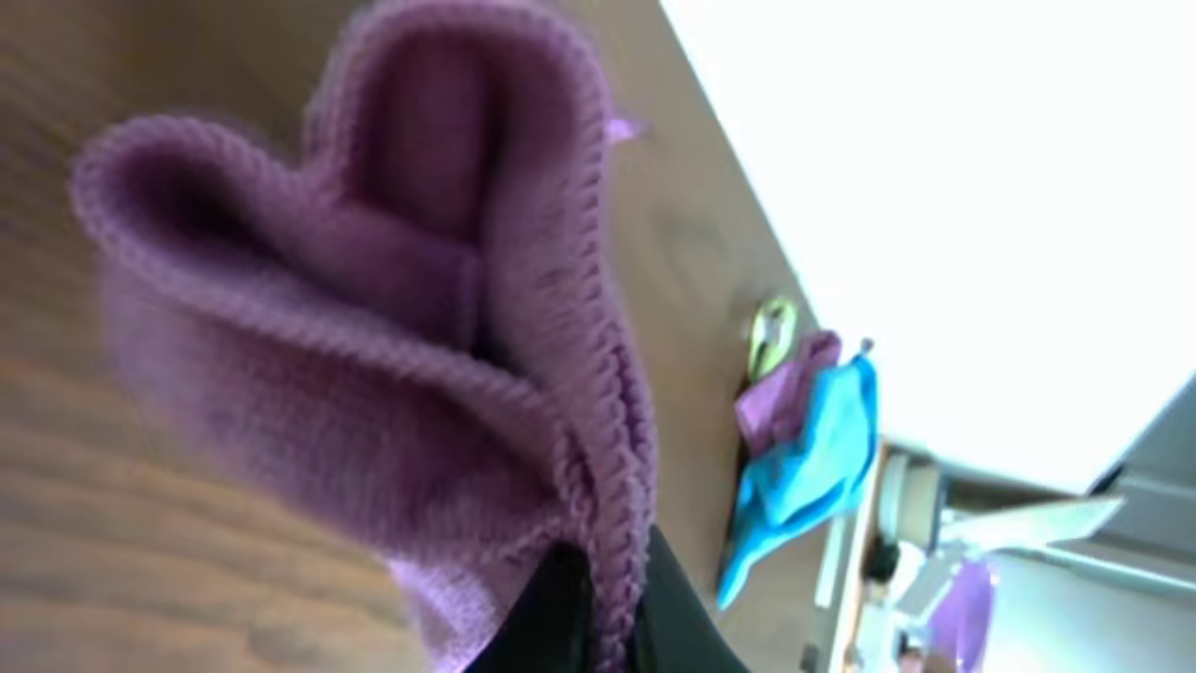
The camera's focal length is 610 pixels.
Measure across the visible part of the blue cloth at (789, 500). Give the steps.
Physical size ~ 22.8 cm
Opposite edges: (720, 589), (875, 392)
Size in pixels = sqrt((875 - 720)**2 + (589 - 392)**2) = 251 px
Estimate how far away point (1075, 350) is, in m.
0.681
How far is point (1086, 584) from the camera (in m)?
2.430
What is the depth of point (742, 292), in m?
0.494
